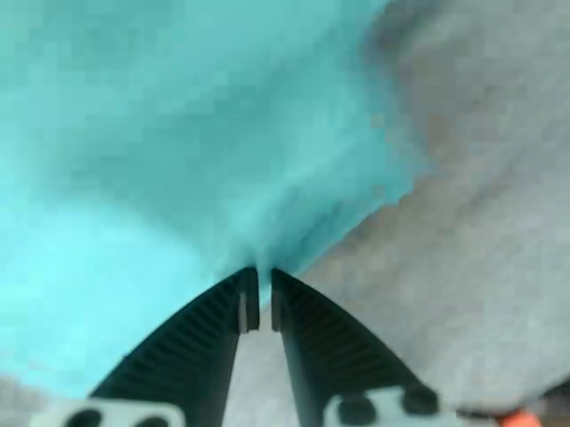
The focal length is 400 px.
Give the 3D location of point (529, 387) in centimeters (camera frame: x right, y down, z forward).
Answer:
(11.9, 8.3, 19.4)

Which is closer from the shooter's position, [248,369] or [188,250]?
[188,250]

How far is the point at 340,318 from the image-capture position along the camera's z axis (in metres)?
0.105

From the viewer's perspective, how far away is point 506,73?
0.106 metres

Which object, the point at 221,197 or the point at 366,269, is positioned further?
the point at 366,269

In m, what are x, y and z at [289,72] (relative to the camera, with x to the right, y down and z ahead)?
(0.001, -0.035, 0.099)

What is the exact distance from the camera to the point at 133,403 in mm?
75

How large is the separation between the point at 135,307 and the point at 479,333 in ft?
0.446

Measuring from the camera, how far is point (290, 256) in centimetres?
13.1

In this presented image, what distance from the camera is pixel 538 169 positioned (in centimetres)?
12.4

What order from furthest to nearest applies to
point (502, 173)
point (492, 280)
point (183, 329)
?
point (492, 280)
point (502, 173)
point (183, 329)

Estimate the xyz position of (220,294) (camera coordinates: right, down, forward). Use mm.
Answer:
(-18, 23, 116)

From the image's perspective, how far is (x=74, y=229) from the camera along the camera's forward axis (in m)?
0.119

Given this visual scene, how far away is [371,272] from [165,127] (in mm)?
83

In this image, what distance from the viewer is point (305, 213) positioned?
124mm

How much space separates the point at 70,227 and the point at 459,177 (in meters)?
0.117

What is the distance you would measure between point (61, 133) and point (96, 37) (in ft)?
0.087

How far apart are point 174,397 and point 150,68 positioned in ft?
0.239

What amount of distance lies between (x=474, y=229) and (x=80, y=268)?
0.128 m

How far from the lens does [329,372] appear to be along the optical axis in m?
0.088

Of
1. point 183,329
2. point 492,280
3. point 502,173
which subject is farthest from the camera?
point 492,280

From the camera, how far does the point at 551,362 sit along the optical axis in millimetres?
185
